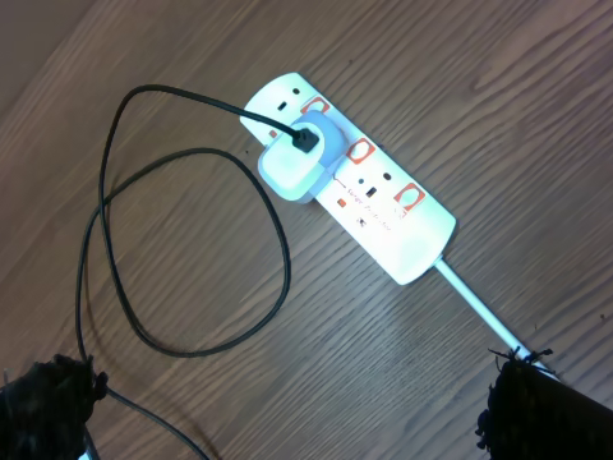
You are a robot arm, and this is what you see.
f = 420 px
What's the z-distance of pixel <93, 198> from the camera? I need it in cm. 44.1cm
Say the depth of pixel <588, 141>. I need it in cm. 30.4cm
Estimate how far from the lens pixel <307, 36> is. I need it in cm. 37.7cm
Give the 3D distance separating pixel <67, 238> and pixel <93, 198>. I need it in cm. 5.6cm
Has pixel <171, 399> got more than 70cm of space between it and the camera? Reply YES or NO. NO
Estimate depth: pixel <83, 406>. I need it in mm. 90mm
